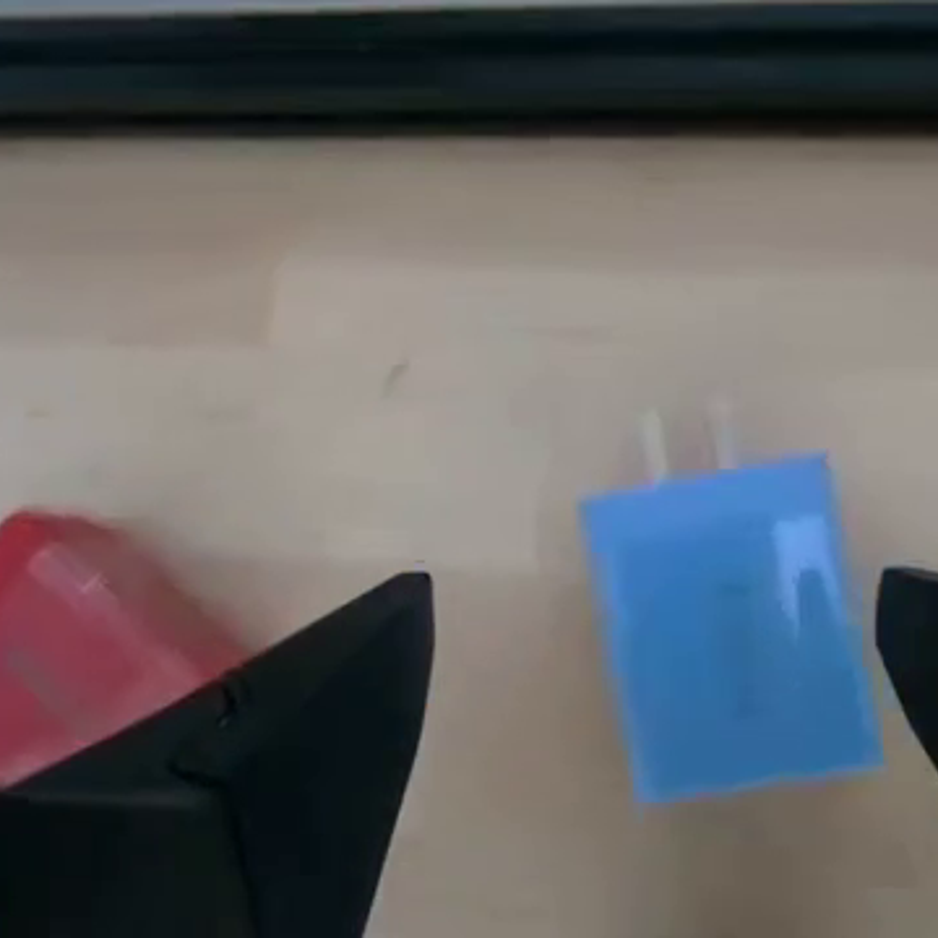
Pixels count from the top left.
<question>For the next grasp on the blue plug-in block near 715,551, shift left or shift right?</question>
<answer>Confirmed: right.</answer>
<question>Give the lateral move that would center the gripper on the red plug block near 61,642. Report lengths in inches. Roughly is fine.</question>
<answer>Should be 4 inches to the left.</answer>
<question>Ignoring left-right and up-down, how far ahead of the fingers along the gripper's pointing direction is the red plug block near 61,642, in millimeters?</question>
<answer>44 millimeters more.</answer>
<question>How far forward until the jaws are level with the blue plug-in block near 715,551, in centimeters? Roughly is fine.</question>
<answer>Approx. 4 centimeters.</answer>
